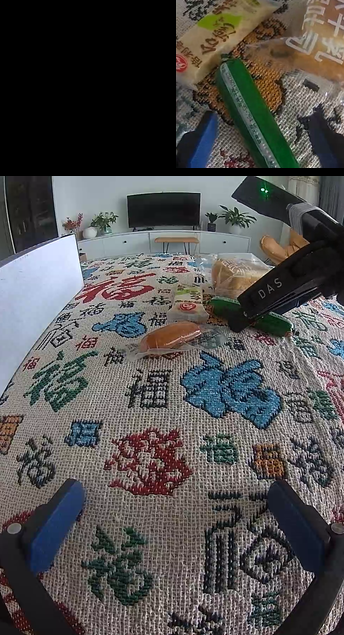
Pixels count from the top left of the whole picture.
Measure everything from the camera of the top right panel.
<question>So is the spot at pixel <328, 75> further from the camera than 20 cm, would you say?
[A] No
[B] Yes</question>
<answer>[A] No</answer>
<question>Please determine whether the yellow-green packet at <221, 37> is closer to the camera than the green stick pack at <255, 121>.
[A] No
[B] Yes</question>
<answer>[A] No</answer>
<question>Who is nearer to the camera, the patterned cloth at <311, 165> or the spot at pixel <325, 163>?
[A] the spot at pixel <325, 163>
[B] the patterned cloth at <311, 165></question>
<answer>[A] the spot at pixel <325, 163></answer>
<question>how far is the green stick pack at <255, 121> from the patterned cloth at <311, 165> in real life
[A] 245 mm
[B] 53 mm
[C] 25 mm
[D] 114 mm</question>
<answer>[B] 53 mm</answer>
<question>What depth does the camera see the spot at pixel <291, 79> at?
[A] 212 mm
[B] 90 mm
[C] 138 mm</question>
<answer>[C] 138 mm</answer>
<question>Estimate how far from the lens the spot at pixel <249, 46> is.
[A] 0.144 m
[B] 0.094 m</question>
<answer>[A] 0.144 m</answer>
